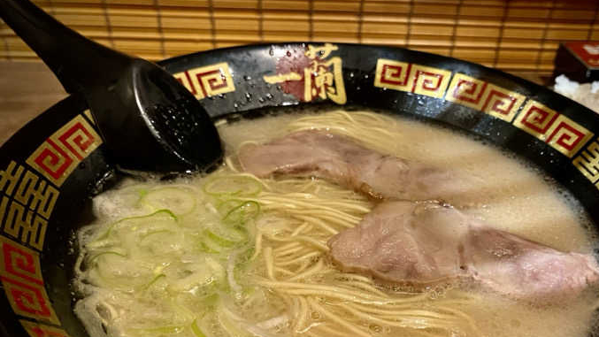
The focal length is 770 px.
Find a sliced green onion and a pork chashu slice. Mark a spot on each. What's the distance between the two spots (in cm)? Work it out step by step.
Sliced green onion: at (171, 199), depth ≈ 24.5 cm
Pork chashu slice: at (456, 254), depth ≈ 22.9 cm
Offset in the image plane ≈ 9.0 cm
Depth offset = 24.5 − 22.9 = 1.6 cm
Straight-line distance = √(offset in the image plane² + depth offset²) = √(9.0² + 1.6²) = 9.1 cm
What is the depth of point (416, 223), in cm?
23.6
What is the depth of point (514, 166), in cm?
27.9
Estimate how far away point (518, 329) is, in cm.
21.4
